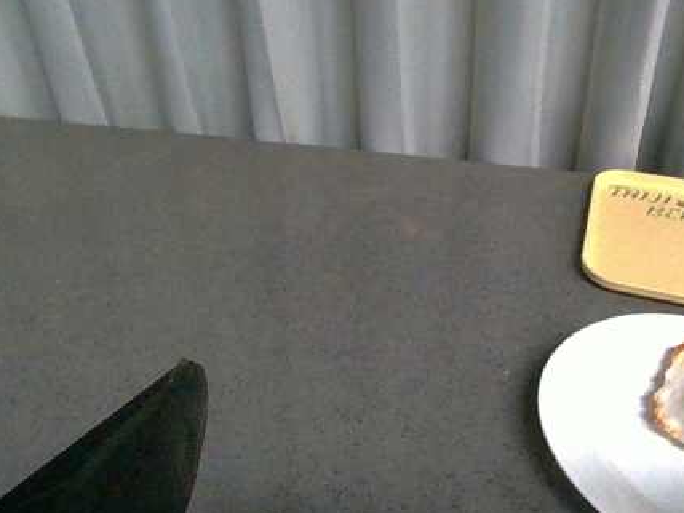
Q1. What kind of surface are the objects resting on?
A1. A dark, speckled grey surface.

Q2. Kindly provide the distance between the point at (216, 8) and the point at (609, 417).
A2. about 59.1 cm

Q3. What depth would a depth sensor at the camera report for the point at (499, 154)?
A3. about 72.1 cm

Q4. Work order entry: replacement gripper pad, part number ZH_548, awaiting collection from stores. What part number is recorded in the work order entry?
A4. The part number recorded in the work order entry is ZH_548.

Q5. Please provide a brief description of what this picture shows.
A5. The picture shows a dark speckled surface with a round white dish holding a partly visible brown-edged item, a yellow rounded panel bearing dark lettering, a dark pointed shape at the lower left, and a pale grey curtain behind.

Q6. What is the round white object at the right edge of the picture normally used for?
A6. It appears to be a plate, which is normally used for holding or serving food.

